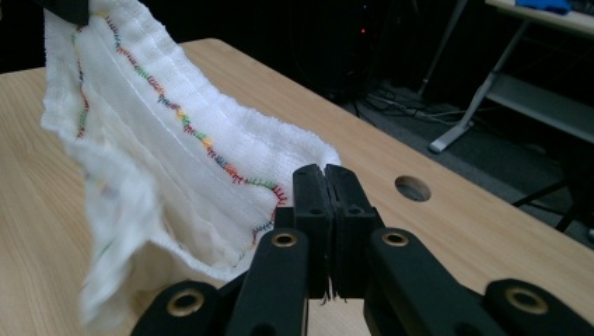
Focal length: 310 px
range to point [392, 182]:
41.2 cm
viewer distance to point [453, 240]:
35.3 cm
point [454, 133] distance from lens:
177.1 cm
Euclidean point [392, 182]–point [294, 263]:
37.5 cm
lens-to-point [523, 151] distance:
181.3 cm
